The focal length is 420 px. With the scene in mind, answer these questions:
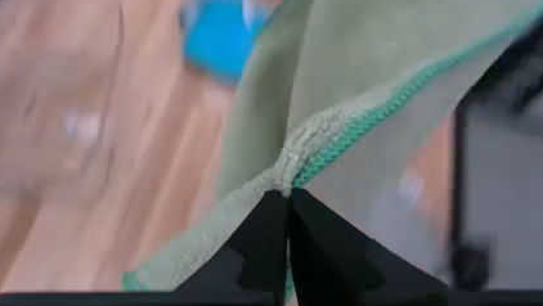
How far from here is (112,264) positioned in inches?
18.57

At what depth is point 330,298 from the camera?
0.071 metres

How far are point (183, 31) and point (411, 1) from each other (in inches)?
20.54

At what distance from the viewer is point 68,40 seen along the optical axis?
1.933ft

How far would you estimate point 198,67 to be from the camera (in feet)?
1.965

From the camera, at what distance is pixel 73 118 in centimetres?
53.9

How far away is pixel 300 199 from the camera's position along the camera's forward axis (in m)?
0.098

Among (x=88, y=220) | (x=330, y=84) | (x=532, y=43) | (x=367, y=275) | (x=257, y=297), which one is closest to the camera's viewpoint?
(x=257, y=297)

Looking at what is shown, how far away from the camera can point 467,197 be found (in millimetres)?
565

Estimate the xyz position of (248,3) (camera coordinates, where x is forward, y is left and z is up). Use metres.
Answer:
(0.627, 0.035, 0.229)

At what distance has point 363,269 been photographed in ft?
0.215

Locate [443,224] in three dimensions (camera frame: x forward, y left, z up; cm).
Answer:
(54.2, -21.5, -9.0)

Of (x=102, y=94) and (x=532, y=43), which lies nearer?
(x=102, y=94)

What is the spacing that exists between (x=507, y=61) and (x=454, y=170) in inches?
11.65

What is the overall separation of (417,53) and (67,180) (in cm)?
47.7

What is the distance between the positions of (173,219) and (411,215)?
0.969 feet

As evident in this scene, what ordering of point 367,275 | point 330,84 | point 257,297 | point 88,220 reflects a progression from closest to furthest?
1. point 257,297
2. point 367,275
3. point 330,84
4. point 88,220

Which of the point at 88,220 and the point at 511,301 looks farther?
the point at 88,220

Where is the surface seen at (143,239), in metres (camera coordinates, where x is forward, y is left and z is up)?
(0.487, 0.152, -0.102)

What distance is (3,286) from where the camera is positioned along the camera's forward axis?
446 mm

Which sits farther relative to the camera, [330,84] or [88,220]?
[88,220]

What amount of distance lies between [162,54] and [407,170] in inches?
15.00

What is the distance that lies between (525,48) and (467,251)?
1.382 ft
